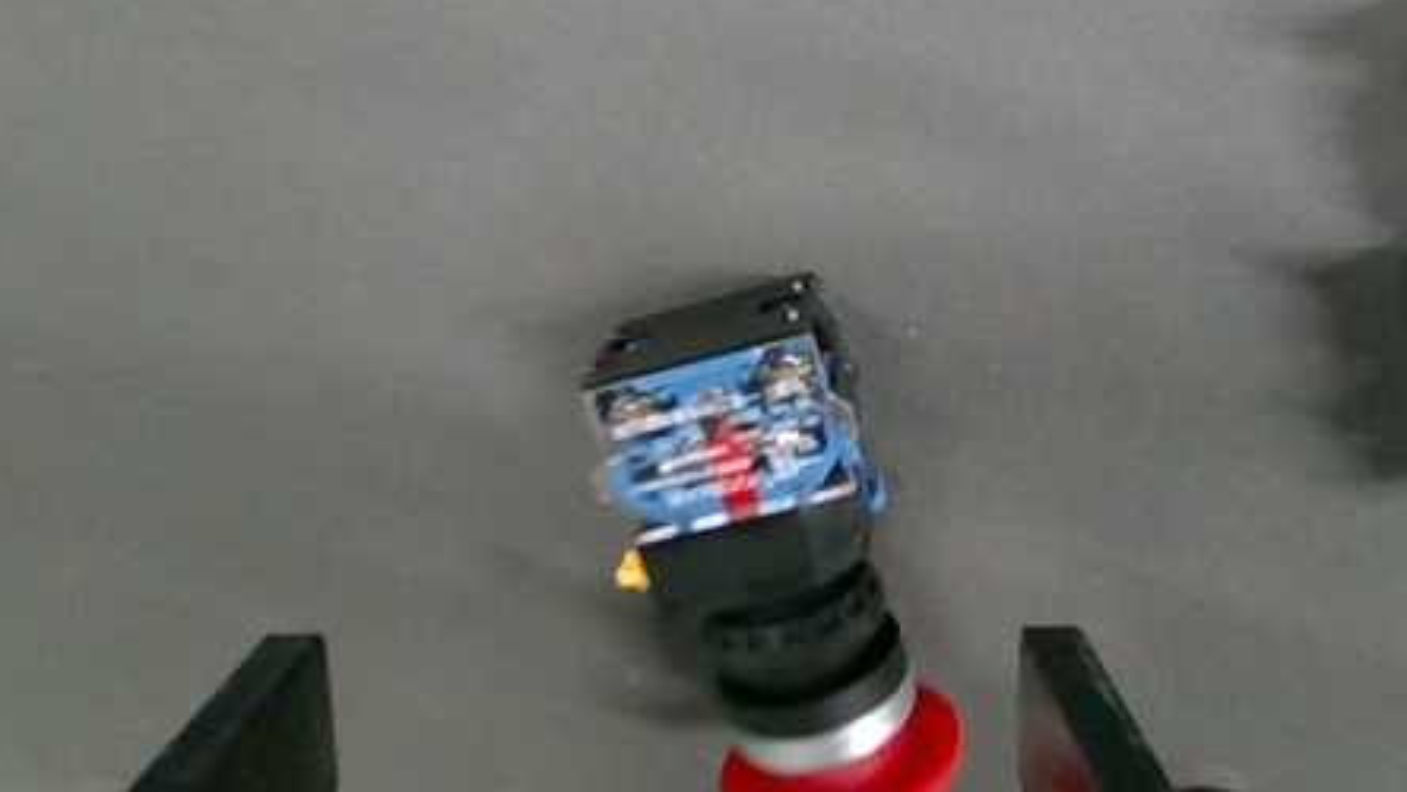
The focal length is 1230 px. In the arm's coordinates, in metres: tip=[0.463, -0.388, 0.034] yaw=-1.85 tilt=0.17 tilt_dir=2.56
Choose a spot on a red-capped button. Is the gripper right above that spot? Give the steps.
Red-capped button: pixel (755, 540)
Spot straight below the gripper: (690, 662)
Gap right in the image: about 0.011 m
Gap up in the image: about 0.021 m
Image right, in the arm's axes = (cos(yaw), sin(yaw)) = (cos(-1.85), sin(-1.85)) = (-0.276, -0.961)
Image up, in the arm's axes = (-sin(yaw), cos(yaw)) = (0.961, -0.276)
Move = gap right * image right + gap up * image up = 0.011 * (-0.276, -0.961) + 0.021 * (0.961, -0.276) = (0.017, -0.016) m
Goal = tip + move = (0.463, -0.388) + (0.017, -0.016) = (0.480, -0.404) m
Distance to move = sqrt(0.017^2 + (-0.016)^2) = 0.023 m
Lined up (within 0.02 m)? 0.023 >= 0.02, so no
